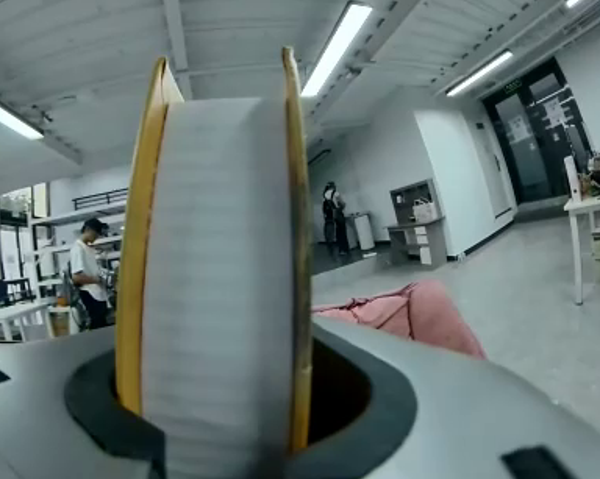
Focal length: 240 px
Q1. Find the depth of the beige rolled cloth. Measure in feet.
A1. No beige rolled cloth in this image

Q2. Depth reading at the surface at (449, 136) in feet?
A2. 11.8 ft

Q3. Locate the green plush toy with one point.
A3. Not in frame

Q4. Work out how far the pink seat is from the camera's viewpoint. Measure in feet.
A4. 2.6 ft

